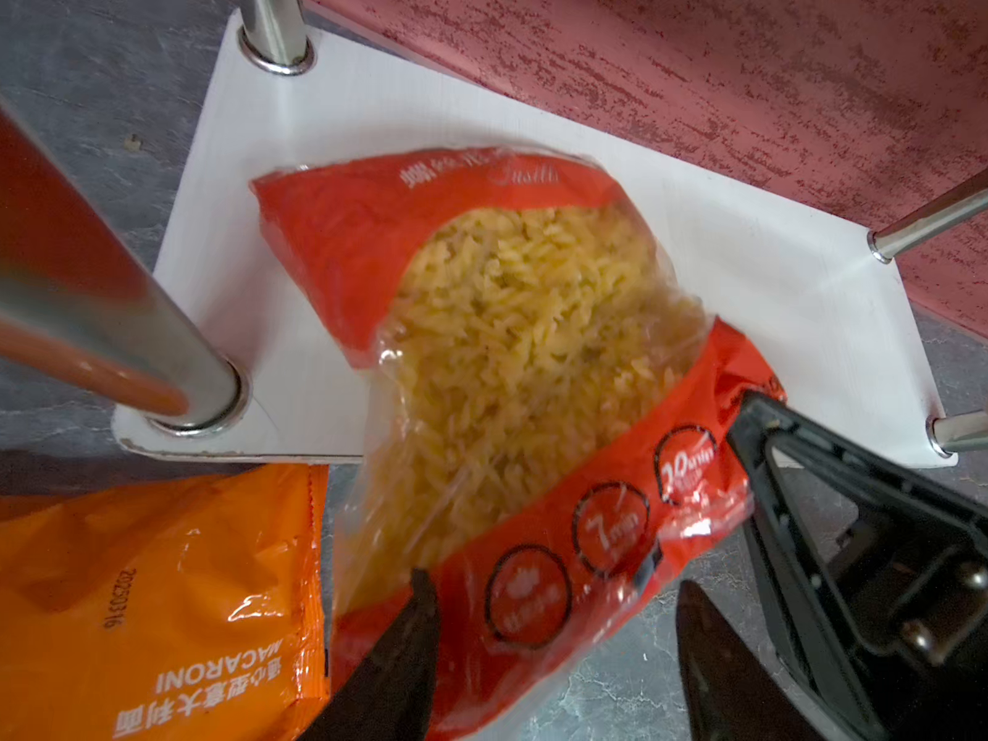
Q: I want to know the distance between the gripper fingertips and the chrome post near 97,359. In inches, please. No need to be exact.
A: 4 in.
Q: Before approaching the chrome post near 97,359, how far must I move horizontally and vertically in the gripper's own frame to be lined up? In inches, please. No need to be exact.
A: 4 in to the left, 2 in up.
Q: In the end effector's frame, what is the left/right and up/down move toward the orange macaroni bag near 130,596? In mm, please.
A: 138 mm to the left, 36 mm down.
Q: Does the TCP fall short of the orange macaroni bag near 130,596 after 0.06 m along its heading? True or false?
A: False.
